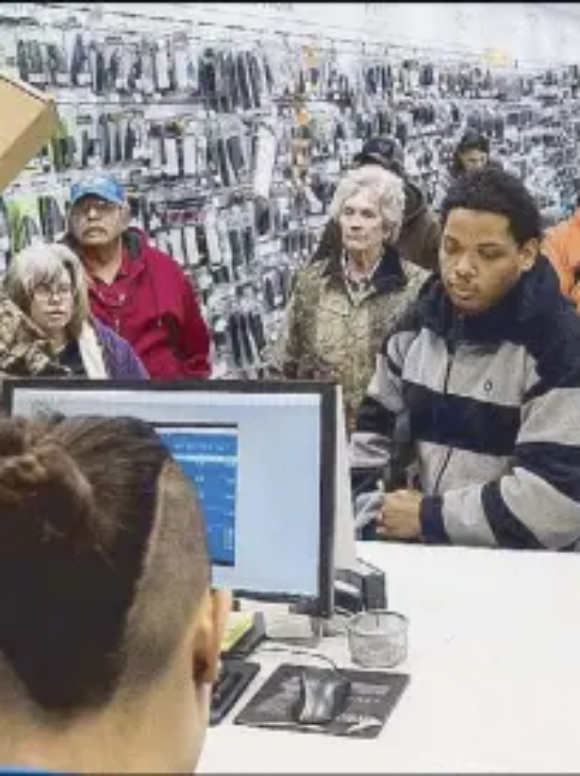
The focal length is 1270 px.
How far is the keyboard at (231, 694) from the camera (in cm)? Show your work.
Edges: (253, 661), (209, 723)
Real size: about 11.1 cm
Size in pixels = sqrt((253 - 209)^2 + (723 - 661)^2) = 76 px
Distance = focal length * real size / size in pixels = 1270 * 11.1 / 76 = 185.5 cm
